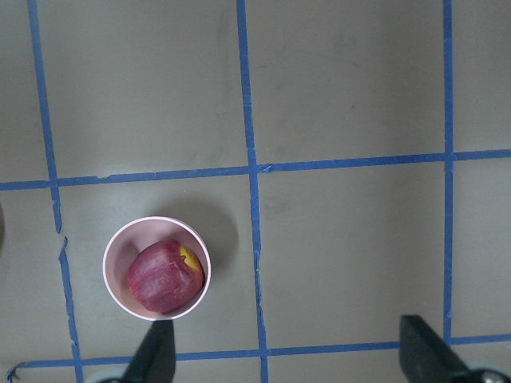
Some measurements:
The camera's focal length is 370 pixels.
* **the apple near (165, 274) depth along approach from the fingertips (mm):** 230
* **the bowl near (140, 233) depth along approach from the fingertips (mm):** 288
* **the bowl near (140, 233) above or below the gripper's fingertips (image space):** above
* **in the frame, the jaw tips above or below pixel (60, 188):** below
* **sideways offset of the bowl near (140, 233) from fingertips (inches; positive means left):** 6
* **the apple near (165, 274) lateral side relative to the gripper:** left
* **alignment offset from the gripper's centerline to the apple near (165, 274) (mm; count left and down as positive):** 112, 54
